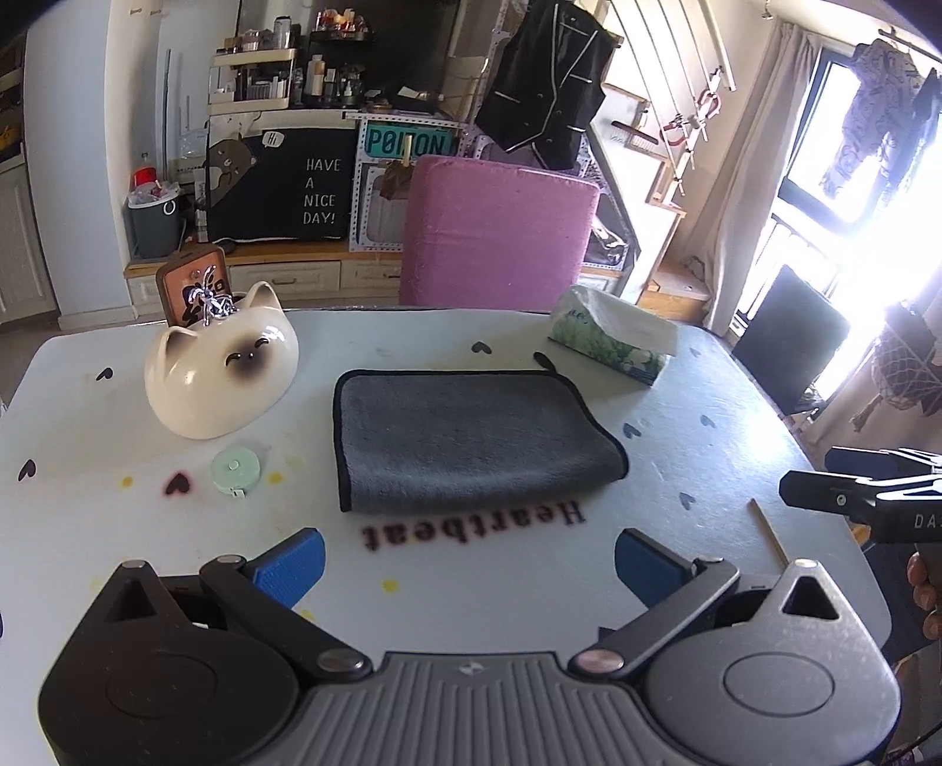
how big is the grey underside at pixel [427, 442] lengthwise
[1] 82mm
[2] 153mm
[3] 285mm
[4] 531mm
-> [3] 285mm
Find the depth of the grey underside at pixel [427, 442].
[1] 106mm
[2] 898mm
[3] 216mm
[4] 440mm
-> [4] 440mm
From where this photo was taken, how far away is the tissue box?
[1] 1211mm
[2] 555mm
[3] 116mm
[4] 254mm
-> [2] 555mm
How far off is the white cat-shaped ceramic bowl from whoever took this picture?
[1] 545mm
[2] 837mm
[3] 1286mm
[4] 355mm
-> [4] 355mm
